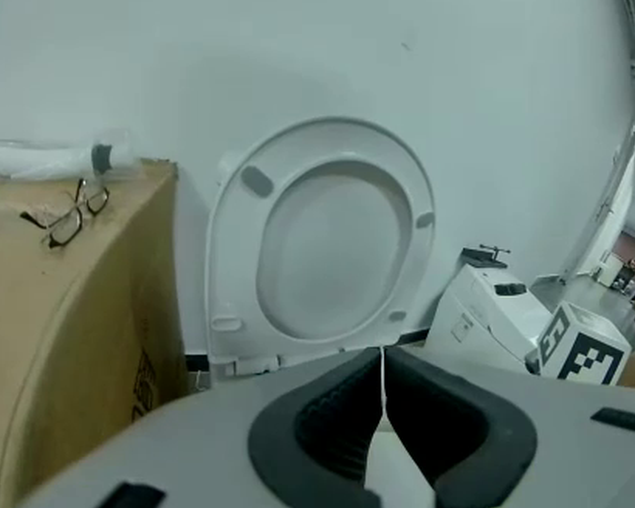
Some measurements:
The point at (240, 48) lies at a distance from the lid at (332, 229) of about 0.371 m.
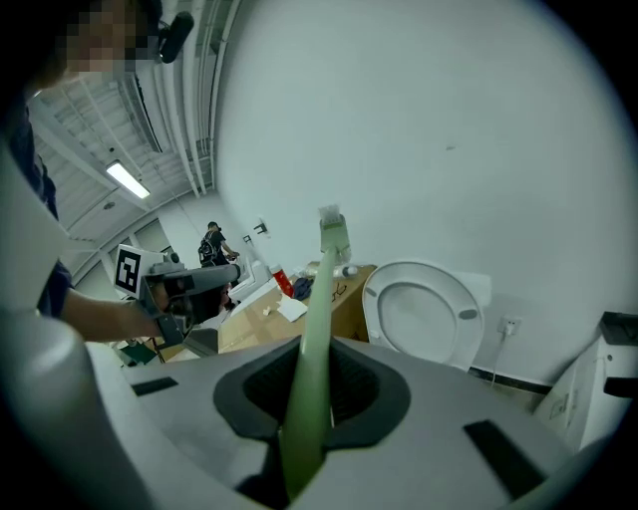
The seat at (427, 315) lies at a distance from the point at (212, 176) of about 3.322 m.
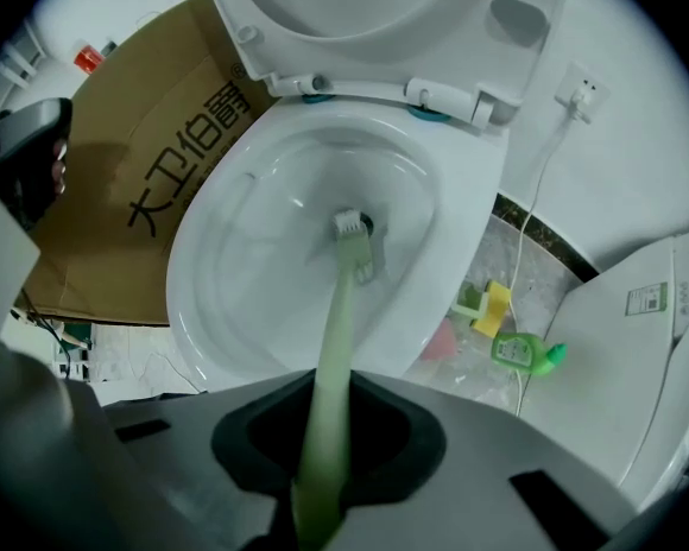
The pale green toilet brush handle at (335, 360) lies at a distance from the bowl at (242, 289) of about 0.233 m.
